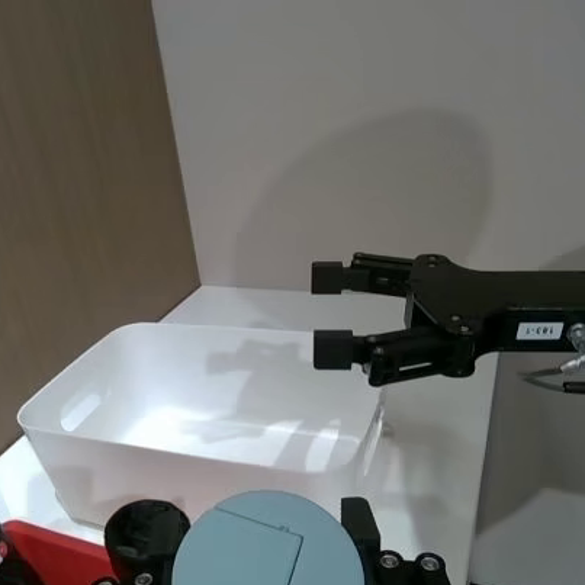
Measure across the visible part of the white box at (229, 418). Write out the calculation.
Physical size ≈ 33.4 cm
Endpoints: (24, 428), (375, 411)
Apparent size = √((375 - 24)² + (428 - 411)²) = 351 px
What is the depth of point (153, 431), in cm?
63.0
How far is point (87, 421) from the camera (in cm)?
58.1
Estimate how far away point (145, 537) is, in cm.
28.2
